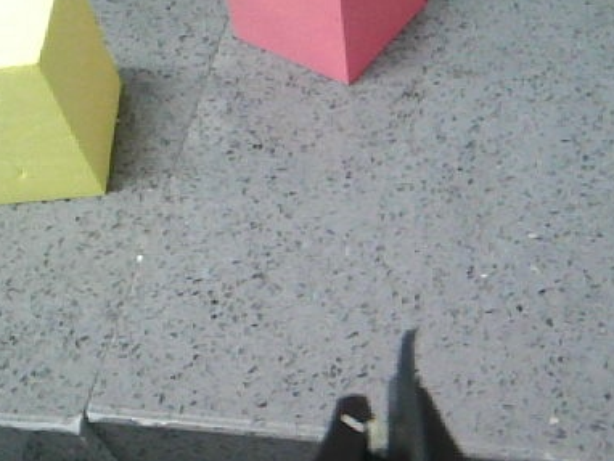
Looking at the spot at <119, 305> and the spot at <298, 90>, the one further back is the spot at <298, 90>.
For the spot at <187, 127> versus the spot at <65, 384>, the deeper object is the spot at <187, 127>.
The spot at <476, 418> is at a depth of 9 inches.
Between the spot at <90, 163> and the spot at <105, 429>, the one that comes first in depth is the spot at <105, 429>.
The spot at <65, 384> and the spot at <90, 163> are 3 inches apart.
